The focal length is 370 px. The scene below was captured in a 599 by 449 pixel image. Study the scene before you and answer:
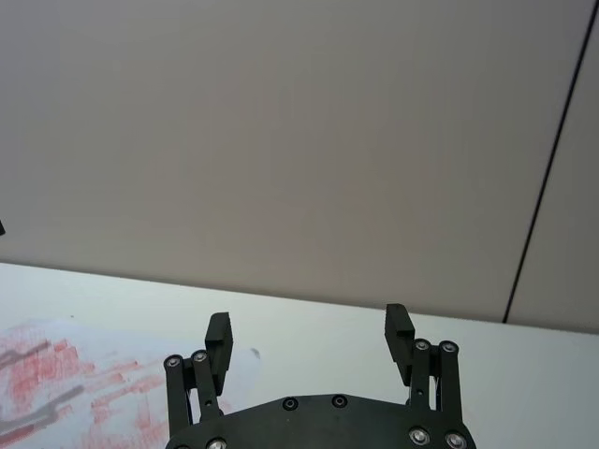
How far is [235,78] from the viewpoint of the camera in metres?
0.357

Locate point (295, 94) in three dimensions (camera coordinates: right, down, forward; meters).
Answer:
(-0.006, -0.125, 0.353)

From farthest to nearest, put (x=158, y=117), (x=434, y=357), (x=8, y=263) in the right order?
(x=8, y=263) > (x=158, y=117) > (x=434, y=357)

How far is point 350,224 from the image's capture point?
1.311 feet

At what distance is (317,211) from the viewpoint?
399 mm

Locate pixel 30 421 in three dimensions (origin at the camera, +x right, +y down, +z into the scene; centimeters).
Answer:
(-23.2, 16.9, 31.3)

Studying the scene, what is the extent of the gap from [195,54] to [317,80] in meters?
0.123

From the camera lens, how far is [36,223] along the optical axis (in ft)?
1.573

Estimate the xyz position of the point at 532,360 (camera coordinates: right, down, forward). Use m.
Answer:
(0.245, 0.145, 0.387)

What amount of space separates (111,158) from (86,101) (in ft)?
0.212

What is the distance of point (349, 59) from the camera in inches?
13.11

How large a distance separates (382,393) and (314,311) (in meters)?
0.119

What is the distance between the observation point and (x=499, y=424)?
0.332 metres

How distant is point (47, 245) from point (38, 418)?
0.252 m

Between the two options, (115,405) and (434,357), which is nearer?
(434,357)

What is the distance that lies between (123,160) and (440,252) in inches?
14.51

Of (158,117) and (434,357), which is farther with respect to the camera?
(158,117)

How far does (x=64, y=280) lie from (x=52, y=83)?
0.779ft

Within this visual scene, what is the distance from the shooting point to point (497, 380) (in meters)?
0.367

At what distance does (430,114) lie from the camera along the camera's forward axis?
1.112 feet

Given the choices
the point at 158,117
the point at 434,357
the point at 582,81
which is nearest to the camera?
the point at 434,357

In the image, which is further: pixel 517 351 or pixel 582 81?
pixel 517 351

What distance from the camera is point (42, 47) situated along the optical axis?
38.1cm
